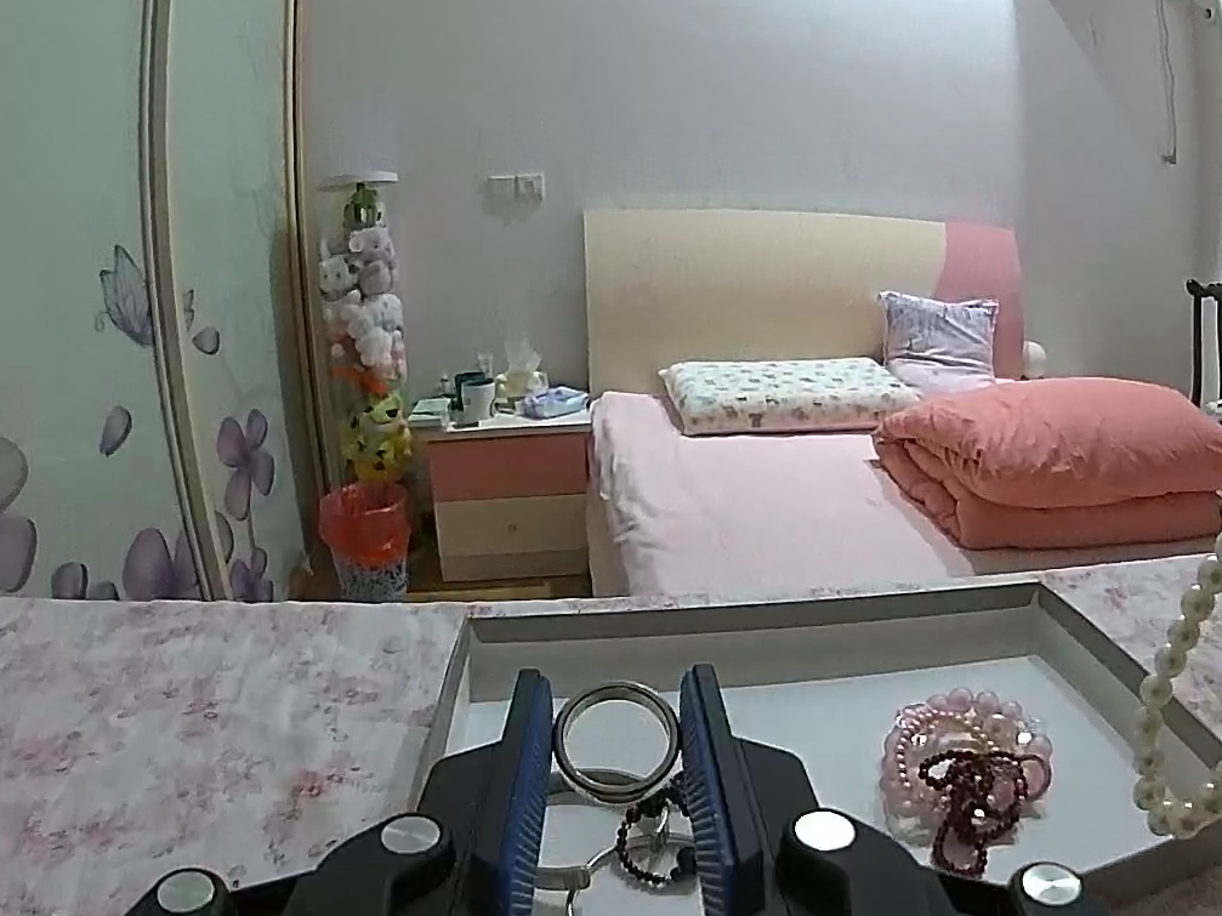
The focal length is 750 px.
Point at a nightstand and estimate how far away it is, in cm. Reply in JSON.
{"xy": [507, 478], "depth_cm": 206.5}
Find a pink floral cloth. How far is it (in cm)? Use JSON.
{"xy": [69, 752], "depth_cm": 29.5}
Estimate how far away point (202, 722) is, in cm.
33.5
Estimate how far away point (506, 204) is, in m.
2.153
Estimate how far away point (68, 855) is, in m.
0.231
